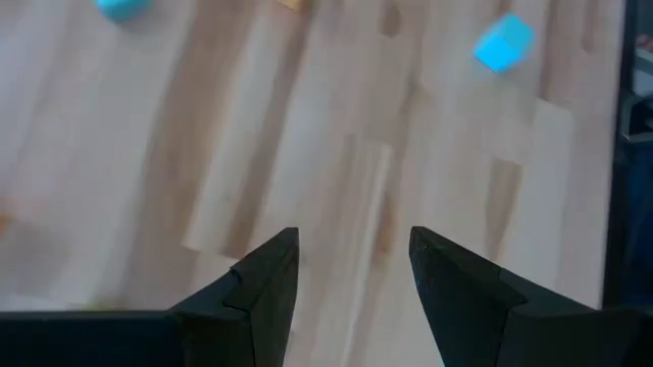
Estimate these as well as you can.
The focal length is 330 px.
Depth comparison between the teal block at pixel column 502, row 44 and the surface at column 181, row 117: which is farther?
The teal block at pixel column 502, row 44
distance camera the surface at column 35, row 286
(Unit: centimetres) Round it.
~20 centimetres
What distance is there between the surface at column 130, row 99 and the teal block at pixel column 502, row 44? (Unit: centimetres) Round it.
~30 centimetres
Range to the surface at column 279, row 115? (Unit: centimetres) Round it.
~25 centimetres
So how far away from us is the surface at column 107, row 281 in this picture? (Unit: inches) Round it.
~8 inches
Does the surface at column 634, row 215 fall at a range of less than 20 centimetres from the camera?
No
